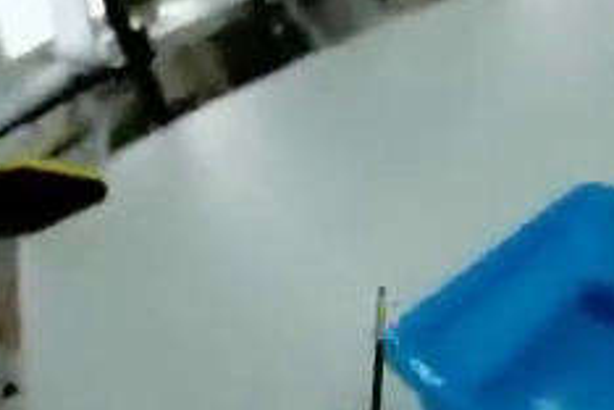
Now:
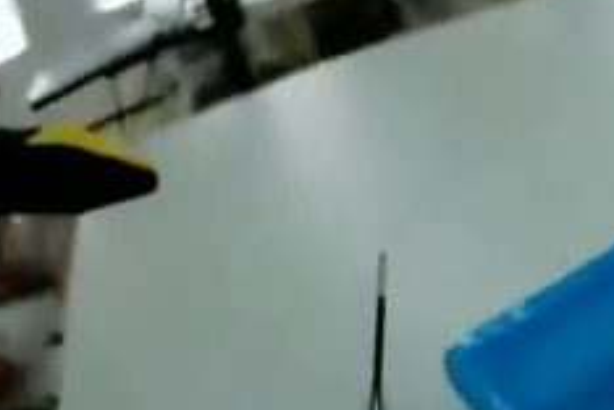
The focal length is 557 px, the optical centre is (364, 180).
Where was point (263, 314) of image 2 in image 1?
[208, 331]
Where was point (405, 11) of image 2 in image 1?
[308, 32]
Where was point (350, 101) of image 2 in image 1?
[266, 123]
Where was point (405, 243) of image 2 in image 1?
[331, 251]
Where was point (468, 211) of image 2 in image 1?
[386, 216]
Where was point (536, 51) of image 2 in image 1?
[439, 59]
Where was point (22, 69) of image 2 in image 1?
out of view
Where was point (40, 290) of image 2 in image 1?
out of view
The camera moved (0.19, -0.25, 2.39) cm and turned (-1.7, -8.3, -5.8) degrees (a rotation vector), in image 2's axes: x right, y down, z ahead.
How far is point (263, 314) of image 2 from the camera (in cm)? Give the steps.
Match in image 1: (208, 331)
Lens distortion: too large to triangulate
Estimated depth ≈ 29.8 cm
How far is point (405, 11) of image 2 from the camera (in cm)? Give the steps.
Match in image 1: (308, 32)
Lens distortion: small
Without the rotation = (308, 32) rotated by (1.7, 8.3, 5.8) degrees = (405, 14)
Shift in y = 14 - 11 = 3 px, too small to triangulate
Estimated depth ≈ 229.0 cm
